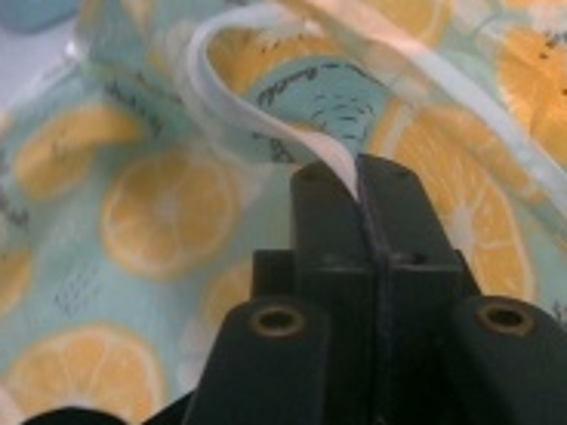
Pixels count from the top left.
**I want to know how far point (100, 217) is from the camera.**
222 millimeters

**From the camera, how far is point (380, 377)?**
82 millimeters

**depth of point (38, 29) relative to point (13, 158), how much more**
62 millimeters

**Guess how far point (93, 269) is from the lens.**
217 millimeters

